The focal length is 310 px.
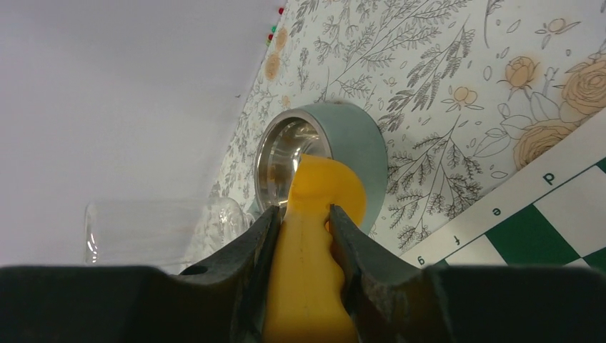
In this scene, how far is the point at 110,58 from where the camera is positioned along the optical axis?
40.3cm

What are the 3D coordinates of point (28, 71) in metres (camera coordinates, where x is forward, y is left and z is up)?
(0.375, 0.341, 0.127)

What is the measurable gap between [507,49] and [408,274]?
203 millimetres

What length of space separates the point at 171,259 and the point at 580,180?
1.080 feet

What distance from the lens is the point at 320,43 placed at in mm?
359

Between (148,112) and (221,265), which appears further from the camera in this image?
(148,112)

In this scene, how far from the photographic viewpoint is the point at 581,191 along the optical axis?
17.2 cm

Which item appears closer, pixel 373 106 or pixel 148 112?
pixel 373 106

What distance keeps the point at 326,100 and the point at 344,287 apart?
29.2 centimetres

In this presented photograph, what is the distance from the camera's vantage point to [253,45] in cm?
48.0

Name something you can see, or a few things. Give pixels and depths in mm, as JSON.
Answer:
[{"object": "scoop", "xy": [314, 214], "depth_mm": 143}, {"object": "bottle", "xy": [143, 225], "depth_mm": 285}]

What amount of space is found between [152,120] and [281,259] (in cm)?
47.9

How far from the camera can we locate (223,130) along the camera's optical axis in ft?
1.88

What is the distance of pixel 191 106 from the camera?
1.668 ft

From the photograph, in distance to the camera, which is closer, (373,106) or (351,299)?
(351,299)

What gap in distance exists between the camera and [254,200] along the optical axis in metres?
0.49

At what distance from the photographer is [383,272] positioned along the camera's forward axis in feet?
0.24

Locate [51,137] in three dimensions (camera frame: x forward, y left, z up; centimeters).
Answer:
(44.5, 37.1, 5.5)
